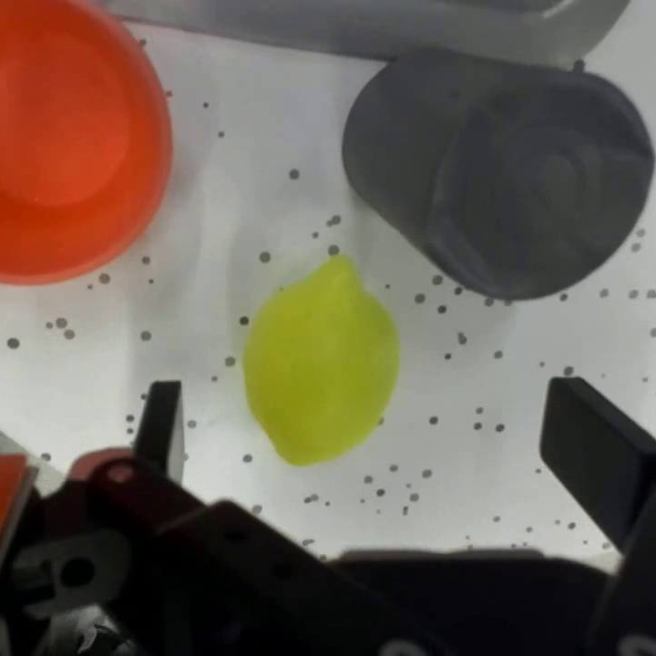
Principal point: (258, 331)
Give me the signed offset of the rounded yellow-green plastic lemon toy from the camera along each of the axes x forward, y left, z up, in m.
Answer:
0.182, -0.018, -0.008
